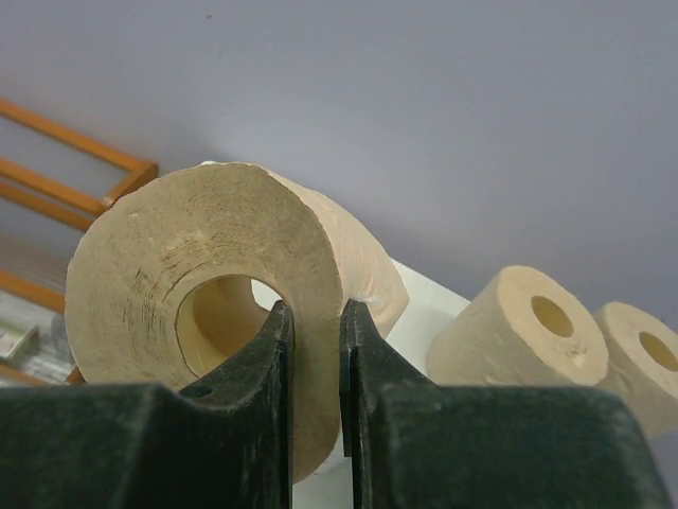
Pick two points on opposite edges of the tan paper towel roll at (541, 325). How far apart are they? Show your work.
True size ≈ 12.3 cm
Opposite edges: (451, 325), (597, 326)
Size in the image = √((597 − 451)² + (326 − 325)²) = 146 px
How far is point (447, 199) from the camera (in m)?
0.466
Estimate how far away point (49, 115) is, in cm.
49.8
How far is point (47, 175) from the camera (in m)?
0.543
